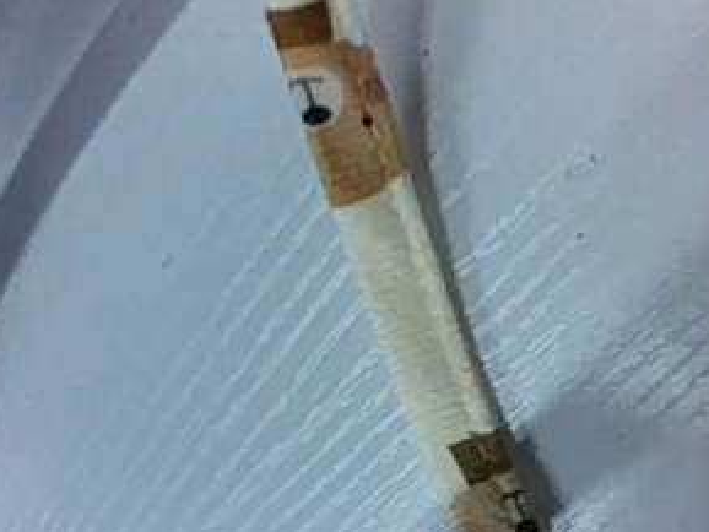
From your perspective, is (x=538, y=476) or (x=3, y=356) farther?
(x=3, y=356)

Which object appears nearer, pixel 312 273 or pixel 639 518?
pixel 639 518

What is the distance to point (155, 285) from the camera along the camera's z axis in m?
0.142

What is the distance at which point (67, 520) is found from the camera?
15.7 centimetres

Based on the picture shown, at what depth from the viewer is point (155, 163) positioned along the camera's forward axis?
141 millimetres

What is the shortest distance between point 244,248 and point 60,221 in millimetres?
43

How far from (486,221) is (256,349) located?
0.043 metres

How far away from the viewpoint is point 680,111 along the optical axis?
0.337 feet

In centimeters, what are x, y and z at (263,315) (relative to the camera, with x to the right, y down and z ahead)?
(-1.4, 0.8, 13.3)

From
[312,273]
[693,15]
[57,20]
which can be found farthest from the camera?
[57,20]

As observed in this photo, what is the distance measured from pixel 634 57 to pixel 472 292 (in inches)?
1.55

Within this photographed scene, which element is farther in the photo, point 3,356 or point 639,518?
point 3,356

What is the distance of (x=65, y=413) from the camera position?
155 millimetres

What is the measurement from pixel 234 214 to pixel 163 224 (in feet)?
0.049

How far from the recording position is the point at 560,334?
11.1cm

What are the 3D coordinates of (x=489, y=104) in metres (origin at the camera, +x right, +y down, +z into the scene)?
(0.018, -0.023, 0.114)

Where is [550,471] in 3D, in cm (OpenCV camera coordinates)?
(2.7, 2.9, 11.3)

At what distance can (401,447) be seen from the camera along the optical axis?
4.84 inches

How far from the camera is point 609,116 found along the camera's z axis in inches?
4.21

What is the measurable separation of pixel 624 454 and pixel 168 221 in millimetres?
82

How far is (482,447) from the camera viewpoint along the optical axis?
115 mm

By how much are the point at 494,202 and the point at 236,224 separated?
1.67 inches

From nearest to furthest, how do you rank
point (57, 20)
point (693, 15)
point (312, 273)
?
point (693, 15), point (312, 273), point (57, 20)
